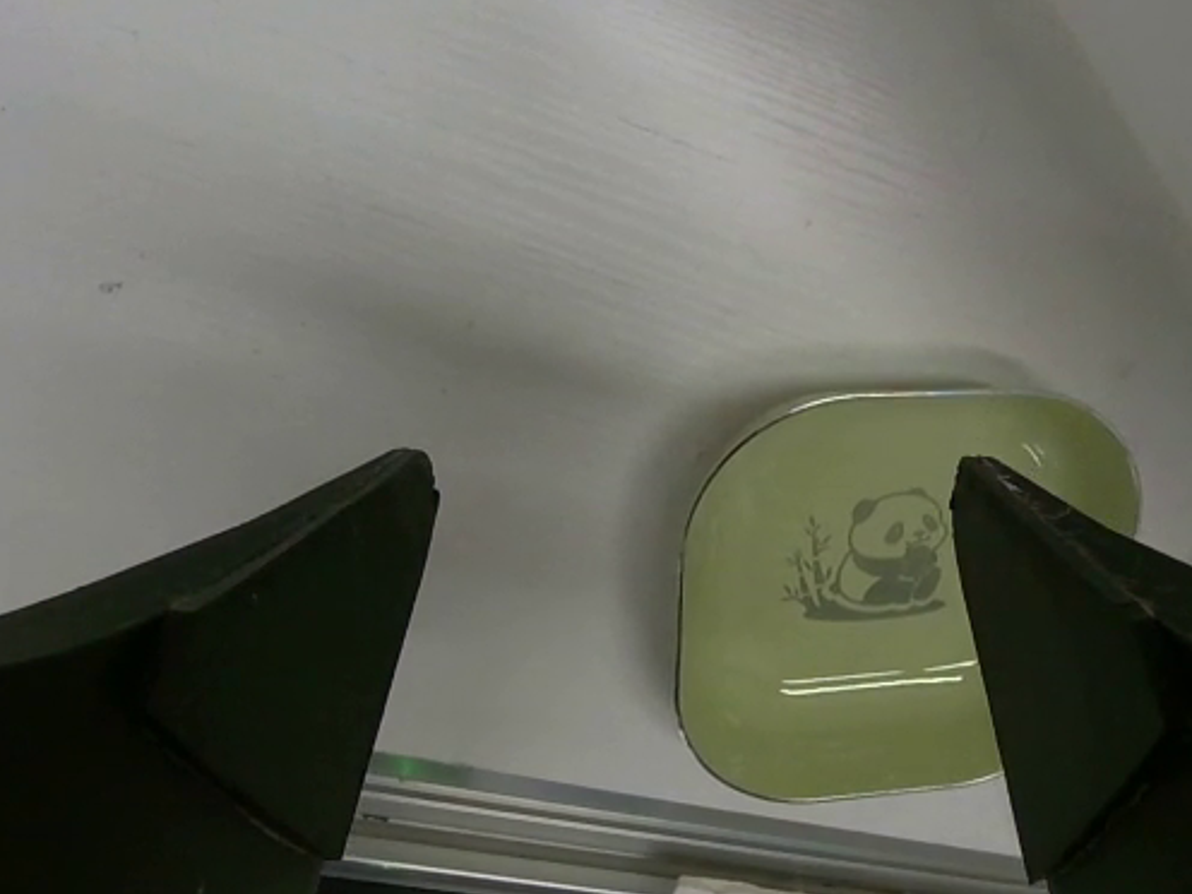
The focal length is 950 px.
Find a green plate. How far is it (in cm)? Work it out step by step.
Location: (897, 626)
Endpoints: (908, 392), (908, 791)
Size in pixels = 791 - 392 = 399 px
True size ≈ 13.4 cm
Distance from the camera = focal length × true size / size in pixels = 950 × 13.4 / 399 = 31.9 cm
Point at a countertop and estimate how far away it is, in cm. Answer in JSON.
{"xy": [453, 145], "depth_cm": 24.8}
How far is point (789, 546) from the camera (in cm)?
30.8
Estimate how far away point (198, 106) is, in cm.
23.4
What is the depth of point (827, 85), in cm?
26.0
